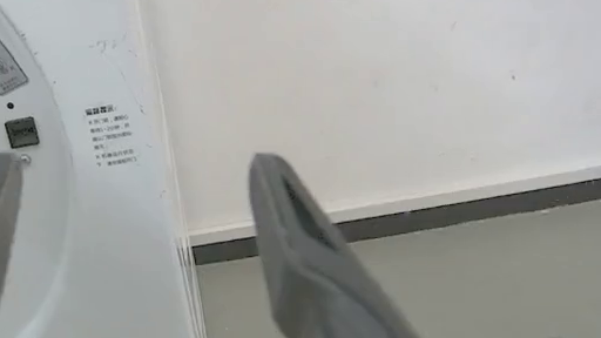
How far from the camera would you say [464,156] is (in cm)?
107.9

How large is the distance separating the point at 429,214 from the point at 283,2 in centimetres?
45.2

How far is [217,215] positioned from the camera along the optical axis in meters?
1.021

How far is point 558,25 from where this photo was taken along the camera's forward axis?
102.2 cm

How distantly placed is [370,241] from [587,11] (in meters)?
0.490

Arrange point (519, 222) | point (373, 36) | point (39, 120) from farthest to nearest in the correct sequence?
point (519, 222) > point (373, 36) > point (39, 120)

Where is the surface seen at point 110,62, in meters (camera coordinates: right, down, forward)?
(-0.124, -0.072, 0.371)

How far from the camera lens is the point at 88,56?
1.200 ft

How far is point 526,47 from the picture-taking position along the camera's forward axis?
1.024m

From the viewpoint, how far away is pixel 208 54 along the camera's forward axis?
2.969 feet

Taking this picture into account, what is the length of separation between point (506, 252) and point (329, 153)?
0.316 m

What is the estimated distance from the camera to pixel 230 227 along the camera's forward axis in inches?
40.81

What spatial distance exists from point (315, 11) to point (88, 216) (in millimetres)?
604

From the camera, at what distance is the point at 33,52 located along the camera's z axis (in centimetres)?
35.5

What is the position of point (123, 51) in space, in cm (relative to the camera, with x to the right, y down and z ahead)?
(-11.5, -7.9, 37.0)

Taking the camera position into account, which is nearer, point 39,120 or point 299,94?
point 39,120

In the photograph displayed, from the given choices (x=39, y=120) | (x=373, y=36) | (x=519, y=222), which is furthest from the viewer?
(x=519, y=222)

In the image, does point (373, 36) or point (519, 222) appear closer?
point (373, 36)

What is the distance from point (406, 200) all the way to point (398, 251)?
0.089m

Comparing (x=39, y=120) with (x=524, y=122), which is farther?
(x=524, y=122)

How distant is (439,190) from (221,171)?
374 millimetres

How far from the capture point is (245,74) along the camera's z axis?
932 millimetres

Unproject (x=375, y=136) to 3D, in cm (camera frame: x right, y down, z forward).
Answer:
(11.5, -5.4, 102.6)
